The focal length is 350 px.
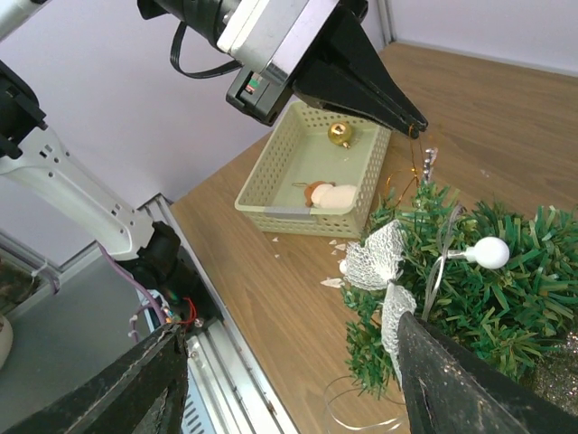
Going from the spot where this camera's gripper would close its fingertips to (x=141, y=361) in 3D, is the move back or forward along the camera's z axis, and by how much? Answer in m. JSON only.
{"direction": "back", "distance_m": 0.025}

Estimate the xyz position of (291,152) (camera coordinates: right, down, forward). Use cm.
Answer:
(0.2, -13.5, 72.5)

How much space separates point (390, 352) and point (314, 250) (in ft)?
1.22

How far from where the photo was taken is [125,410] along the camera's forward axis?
64mm

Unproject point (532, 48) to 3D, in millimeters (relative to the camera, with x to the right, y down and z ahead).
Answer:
(461, -323, 665)

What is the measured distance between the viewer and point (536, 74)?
637 millimetres

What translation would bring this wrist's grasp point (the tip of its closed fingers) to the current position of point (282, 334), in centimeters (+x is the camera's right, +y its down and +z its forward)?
(-1.2, 13.1, 40.1)

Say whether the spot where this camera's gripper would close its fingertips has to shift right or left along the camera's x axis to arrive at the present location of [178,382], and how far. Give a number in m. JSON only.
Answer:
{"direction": "left", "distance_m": 0.030}

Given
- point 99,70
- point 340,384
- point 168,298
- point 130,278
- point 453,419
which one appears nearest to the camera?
point 453,419

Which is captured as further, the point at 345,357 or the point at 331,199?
the point at 331,199

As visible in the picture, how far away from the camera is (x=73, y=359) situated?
0.61 meters

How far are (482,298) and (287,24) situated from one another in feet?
0.53

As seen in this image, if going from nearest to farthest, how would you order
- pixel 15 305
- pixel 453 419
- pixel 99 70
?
pixel 453 419 < pixel 99 70 < pixel 15 305

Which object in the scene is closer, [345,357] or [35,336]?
[345,357]

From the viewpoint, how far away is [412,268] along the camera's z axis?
22.1 cm

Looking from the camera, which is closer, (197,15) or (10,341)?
(197,15)

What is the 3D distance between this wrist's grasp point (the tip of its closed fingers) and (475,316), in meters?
0.13

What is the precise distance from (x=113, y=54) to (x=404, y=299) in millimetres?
692

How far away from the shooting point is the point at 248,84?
0.19 metres

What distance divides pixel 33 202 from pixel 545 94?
3.201ft

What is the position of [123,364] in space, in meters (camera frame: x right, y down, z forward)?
(-0.033, 0.029, 0.069)

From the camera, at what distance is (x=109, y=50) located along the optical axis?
640 mm

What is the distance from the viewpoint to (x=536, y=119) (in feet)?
1.87

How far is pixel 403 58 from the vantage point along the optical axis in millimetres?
834

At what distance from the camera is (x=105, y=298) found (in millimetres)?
683

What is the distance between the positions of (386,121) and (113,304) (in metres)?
0.65

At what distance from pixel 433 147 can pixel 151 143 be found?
57.7cm
